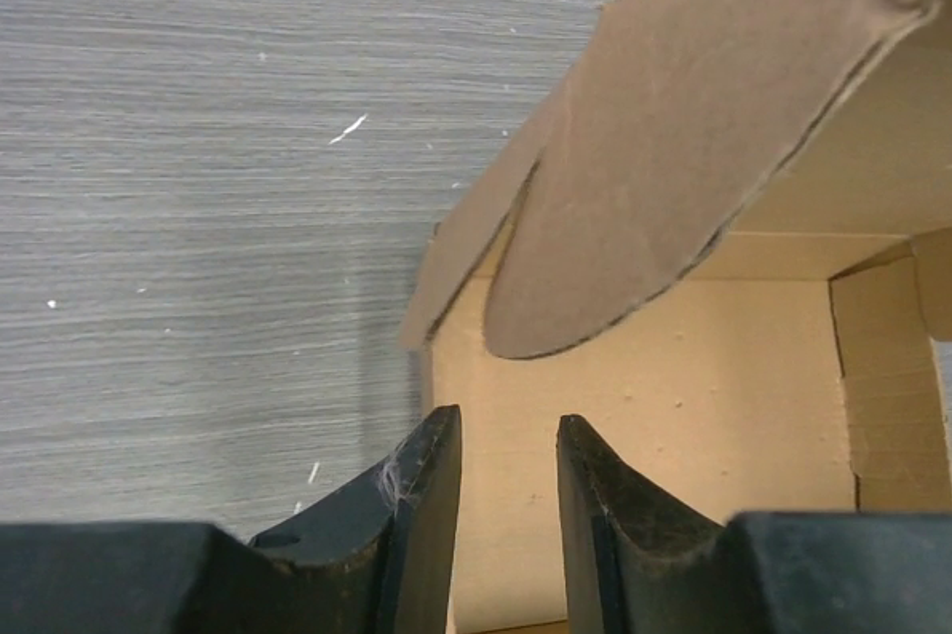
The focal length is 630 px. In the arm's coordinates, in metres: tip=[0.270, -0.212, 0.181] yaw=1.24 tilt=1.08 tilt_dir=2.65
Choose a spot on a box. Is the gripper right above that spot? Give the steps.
Box: pixel (860, 261)
Spot straight below the gripper: (412, 437)
Offset right in the picture ≈ 0.235 m
Offset up in the picture ≈ 0.097 m
Picture right, in the arm's axes = (cos(yaw), sin(yaw)) = (cos(1.24), sin(1.24)) = (0.325, 0.946)
Picture up, in the arm's axes = (-sin(yaw), cos(yaw)) = (-0.946, 0.325)
Move = offset right × picture right + offset up × picture up = 0.235 × (0.325, 0.946) + 0.097 × (-0.946, 0.325) = (-0.015, 0.254) m
Target = tip + move = (0.270, -0.212) + (-0.015, 0.254) = (0.255, 0.042) m
Length of the move = √((-0.015)² + 0.254²) = 0.254 m
Lined up (within 0.02 m)? 0.254 ≥ 0.02, so no
